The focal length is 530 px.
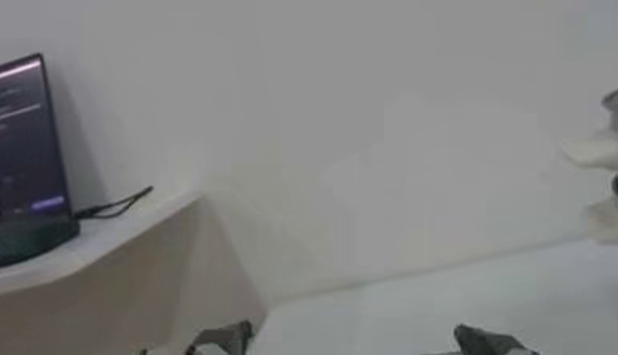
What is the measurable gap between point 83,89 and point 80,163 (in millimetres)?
115

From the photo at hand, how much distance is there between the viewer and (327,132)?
772 mm

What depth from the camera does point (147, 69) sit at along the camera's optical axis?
810mm

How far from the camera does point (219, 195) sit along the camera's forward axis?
2.682ft

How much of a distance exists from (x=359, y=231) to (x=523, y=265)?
23.7cm

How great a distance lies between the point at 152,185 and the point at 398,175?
0.383 metres

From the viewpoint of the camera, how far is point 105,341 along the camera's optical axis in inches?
35.26

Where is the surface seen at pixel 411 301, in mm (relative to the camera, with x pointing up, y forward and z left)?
(-164, 681, -137)

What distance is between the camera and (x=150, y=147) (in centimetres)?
82.7

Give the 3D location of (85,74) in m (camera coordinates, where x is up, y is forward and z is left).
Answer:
(0.158, 0.830, 0.343)

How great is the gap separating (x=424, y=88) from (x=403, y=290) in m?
0.285

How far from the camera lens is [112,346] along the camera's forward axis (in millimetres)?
895

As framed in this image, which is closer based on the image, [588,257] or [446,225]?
[588,257]

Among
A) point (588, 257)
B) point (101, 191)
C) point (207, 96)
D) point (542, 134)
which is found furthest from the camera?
point (101, 191)

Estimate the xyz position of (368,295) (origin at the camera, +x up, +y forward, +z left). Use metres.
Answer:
(-0.169, 0.741, -0.086)

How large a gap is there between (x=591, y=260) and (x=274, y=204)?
1.462 ft

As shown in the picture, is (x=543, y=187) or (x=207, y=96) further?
(x=207, y=96)

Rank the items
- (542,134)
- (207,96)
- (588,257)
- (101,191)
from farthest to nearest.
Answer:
1. (101,191)
2. (207,96)
3. (542,134)
4. (588,257)

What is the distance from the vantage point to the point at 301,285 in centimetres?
81.4

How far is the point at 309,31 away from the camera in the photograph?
0.755 m

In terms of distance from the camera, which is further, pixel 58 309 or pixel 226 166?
pixel 58 309

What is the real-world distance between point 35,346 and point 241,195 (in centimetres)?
47.3

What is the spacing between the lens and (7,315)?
36.25 inches
